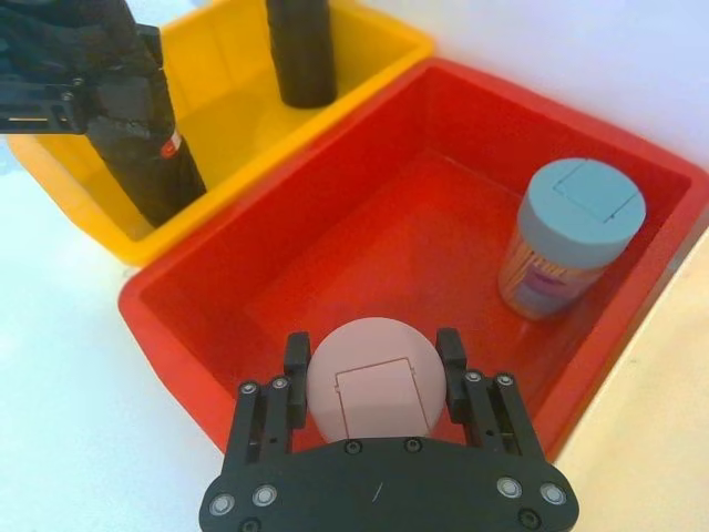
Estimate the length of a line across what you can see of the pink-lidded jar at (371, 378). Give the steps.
Real span ≈ 4.6 cm
Edges: (307, 382), (443, 374)
Apparent span = sqrt((443 - 307)^2 + (382 - 374)^2) = 136 px
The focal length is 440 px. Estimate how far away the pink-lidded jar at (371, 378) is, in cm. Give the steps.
Depth = focal length * real span / apparent span = 440 * 4.6 / 136 = 14.9 cm
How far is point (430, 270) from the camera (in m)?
0.27
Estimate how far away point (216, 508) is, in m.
0.10
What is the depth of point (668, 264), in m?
0.18
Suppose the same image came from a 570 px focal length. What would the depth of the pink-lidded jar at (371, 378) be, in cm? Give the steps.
Depth = focal length * real span / apparent span = 570 * 4.6 / 136 = 19.3 cm
